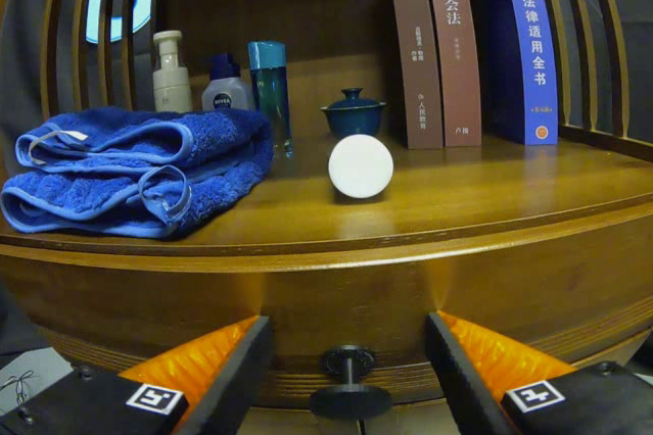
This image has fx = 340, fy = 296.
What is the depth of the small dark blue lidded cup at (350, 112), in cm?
37.6
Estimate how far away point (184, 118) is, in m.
0.177
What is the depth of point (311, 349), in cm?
13.5
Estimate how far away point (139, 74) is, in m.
0.387
